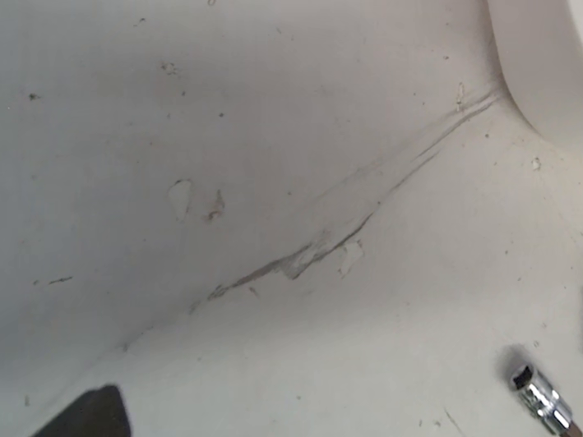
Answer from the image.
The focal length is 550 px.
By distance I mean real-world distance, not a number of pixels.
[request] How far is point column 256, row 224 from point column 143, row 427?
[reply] About 59 mm
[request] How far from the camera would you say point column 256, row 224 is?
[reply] About 183 mm
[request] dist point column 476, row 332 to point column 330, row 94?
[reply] About 90 mm
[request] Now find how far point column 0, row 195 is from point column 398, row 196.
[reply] About 117 mm
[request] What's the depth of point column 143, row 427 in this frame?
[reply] About 178 mm
